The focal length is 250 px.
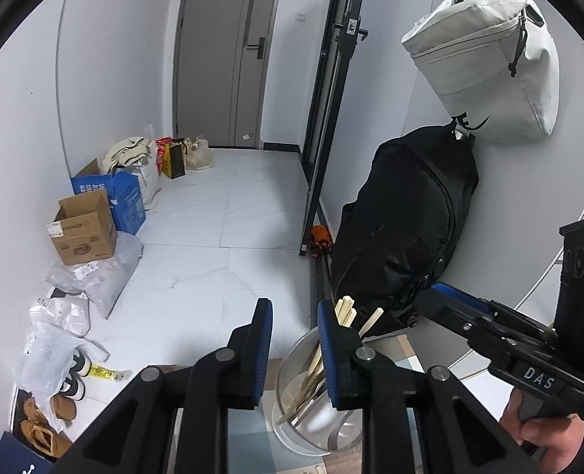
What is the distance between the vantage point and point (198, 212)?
1.33 meters

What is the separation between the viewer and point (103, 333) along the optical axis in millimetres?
662

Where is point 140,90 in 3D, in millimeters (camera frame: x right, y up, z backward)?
(-1097, 1081, -1313)

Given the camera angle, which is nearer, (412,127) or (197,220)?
(412,127)

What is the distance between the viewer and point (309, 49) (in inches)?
65.95

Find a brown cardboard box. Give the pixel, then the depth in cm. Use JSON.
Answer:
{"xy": [83, 230], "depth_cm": 67.7}

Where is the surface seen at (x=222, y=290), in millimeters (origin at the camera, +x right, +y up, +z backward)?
(-277, -210, -941)

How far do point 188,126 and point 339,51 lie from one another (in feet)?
6.20

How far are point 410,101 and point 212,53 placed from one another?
6.290ft

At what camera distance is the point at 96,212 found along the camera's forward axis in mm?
673

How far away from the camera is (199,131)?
6.898 feet

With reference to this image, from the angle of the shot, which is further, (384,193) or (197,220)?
(197,220)

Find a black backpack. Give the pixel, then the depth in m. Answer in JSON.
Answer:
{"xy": [407, 230], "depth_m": 0.368}

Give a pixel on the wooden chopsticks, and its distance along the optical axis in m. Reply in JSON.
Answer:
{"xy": [344, 315], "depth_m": 0.200}

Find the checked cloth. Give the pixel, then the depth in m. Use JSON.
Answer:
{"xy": [250, 455], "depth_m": 0.220}

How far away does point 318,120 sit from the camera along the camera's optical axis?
1.85 m

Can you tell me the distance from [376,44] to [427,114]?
483 mm

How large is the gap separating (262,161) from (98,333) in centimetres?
177.3

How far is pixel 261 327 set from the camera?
94 millimetres

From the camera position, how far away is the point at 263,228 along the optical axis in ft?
4.25

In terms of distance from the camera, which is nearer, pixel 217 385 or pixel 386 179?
pixel 217 385

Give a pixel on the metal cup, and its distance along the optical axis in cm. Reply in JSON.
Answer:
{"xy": [314, 427], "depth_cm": 25.2}
